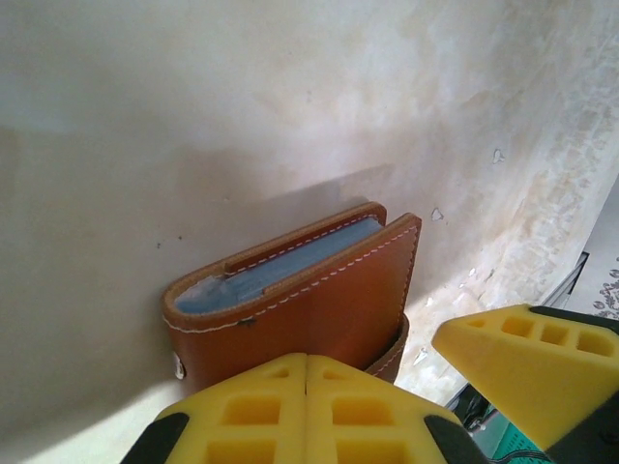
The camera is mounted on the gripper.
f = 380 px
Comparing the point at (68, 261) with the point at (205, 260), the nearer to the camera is the point at (68, 261).
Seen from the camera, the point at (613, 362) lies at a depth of 0.122m.
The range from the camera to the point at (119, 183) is 0.066m.
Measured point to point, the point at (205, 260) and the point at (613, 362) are 0.133m apart.
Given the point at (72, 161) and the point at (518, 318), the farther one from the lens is the point at (518, 318).
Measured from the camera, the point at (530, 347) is 0.134m away.
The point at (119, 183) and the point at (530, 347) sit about 0.141m from each other.
